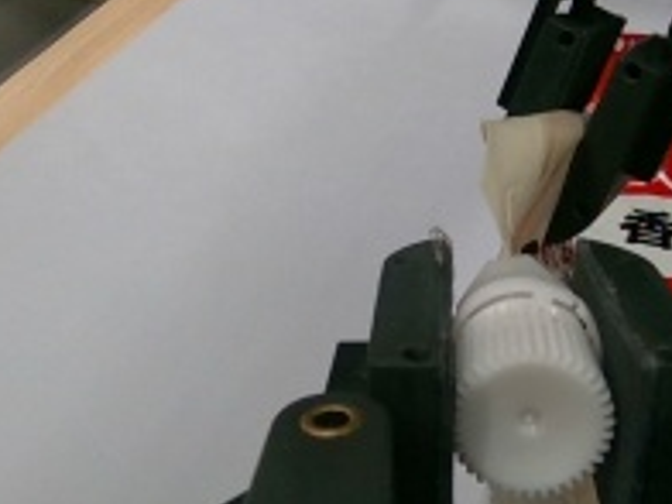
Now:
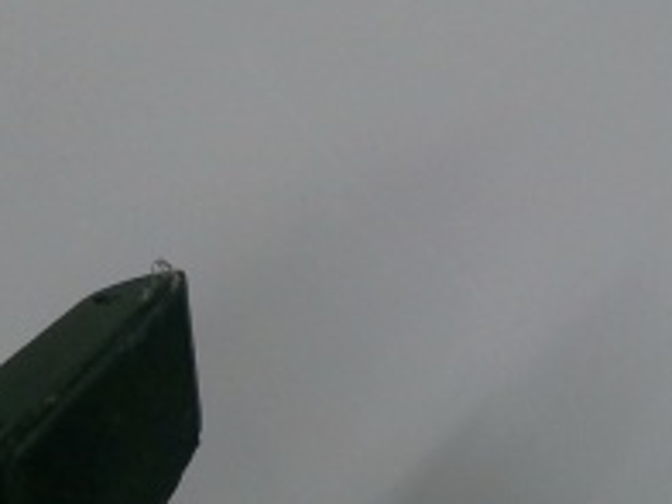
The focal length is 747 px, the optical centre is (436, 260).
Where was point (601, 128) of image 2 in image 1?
hidden
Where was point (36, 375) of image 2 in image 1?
on the gripper
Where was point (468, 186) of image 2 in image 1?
out of view
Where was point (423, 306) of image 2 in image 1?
out of view
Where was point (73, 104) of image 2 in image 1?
out of view
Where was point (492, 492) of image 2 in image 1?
out of view
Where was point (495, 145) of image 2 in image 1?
hidden
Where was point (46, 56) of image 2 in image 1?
out of view
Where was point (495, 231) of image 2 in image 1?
out of view
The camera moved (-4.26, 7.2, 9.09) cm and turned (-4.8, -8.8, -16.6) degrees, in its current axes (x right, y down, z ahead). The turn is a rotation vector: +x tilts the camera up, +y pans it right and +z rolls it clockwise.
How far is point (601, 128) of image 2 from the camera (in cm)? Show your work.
Match in image 1: hidden, so can't triangulate
Depth ~ 20.5 cm
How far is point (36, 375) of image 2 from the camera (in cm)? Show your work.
Match in image 1: it moves with the camera, so can't triangulate
Depth ~ 7.0 cm
